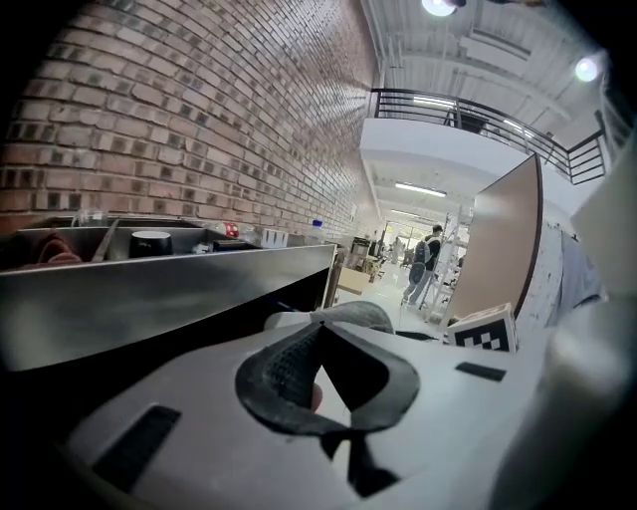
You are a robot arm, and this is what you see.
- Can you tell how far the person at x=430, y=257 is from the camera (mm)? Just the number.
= 2459
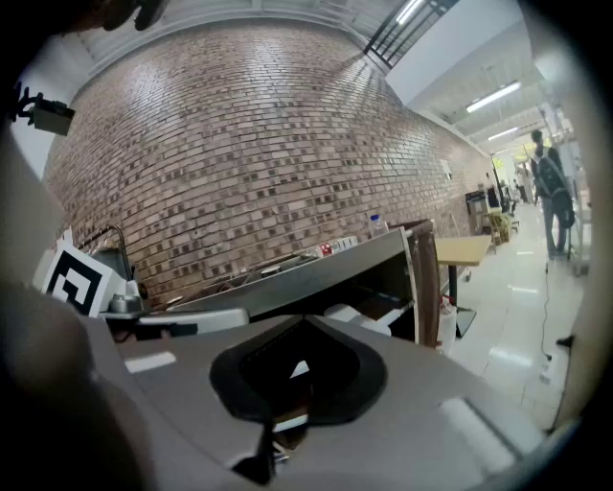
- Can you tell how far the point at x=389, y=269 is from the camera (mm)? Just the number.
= 570
